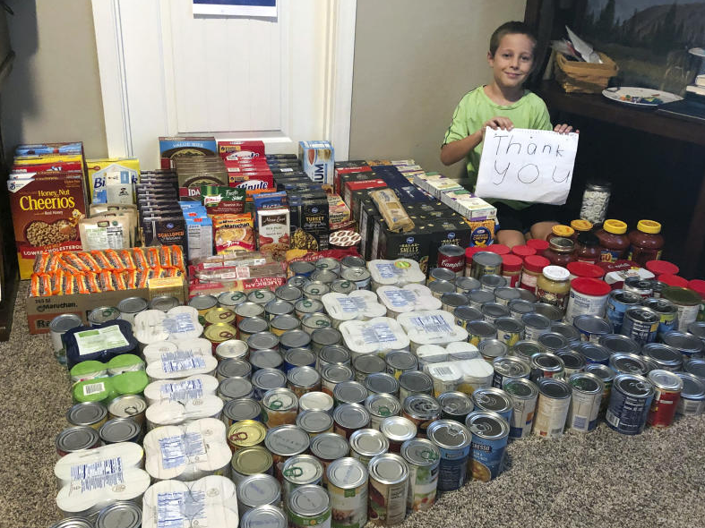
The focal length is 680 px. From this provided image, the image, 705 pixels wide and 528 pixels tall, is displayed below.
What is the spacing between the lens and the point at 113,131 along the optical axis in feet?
7.92

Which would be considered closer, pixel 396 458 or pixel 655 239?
pixel 396 458

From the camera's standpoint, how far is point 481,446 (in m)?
1.42

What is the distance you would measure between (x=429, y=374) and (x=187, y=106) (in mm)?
1485

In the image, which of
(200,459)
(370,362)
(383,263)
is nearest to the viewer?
(200,459)

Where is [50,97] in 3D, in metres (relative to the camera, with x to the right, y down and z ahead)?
(-1.04, -0.58, 2.32)

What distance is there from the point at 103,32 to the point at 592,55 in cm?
178

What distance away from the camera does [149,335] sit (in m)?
1.61

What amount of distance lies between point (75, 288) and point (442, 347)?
1017 mm

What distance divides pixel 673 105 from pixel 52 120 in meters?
2.15

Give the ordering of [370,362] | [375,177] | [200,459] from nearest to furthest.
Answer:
[200,459] < [370,362] < [375,177]

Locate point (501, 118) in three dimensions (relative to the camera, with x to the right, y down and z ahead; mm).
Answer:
(503, -493, 2297)

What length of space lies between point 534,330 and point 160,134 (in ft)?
5.07

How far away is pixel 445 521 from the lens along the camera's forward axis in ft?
4.47

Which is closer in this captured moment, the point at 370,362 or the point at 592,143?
the point at 370,362

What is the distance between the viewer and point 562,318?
1.91 m

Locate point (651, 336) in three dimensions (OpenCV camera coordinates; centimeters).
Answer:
(80, 20, 183)

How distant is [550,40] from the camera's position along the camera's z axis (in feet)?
8.90

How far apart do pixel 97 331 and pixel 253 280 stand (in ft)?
1.69

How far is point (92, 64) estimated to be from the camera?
2.32 m

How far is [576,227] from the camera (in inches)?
89.0

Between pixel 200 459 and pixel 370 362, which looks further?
pixel 370 362

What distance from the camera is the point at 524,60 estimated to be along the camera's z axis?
2.32m
